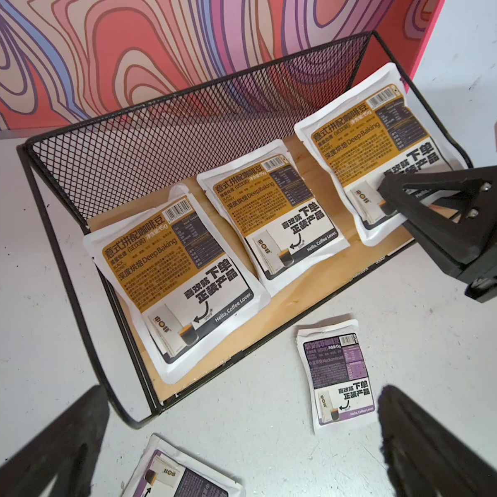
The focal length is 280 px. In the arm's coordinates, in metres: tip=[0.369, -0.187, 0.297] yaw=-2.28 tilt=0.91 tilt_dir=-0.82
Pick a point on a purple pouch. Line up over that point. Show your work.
Purple pouch: pixel (338, 374)
Spot straight below the gripper: (207, 387)
Gap right in the picture ≈ 0.172 m
Gap up in the picture ≈ 0.015 m
Picture right, in the arm's axes = (cos(yaw), sin(yaw)) = (cos(-2.28), sin(-2.28)) = (-0.651, -0.759)
Picture up, in the arm's axes = (-sin(yaw), cos(yaw)) = (0.759, -0.651)
Move = gap right × picture right + gap up × picture up = 0.172 × (-0.651, -0.759) + 0.015 × (0.759, -0.651) = (-0.101, -0.140) m
Target = tip + move = (0.369, -0.187) + (-0.101, -0.140) = (0.268, -0.327) m
Distance to move = √((-0.101)² + (-0.140)²) = 0.173 m
Lined up to begin with (within 0.02 m)? 0.173 ≥ 0.02, so no
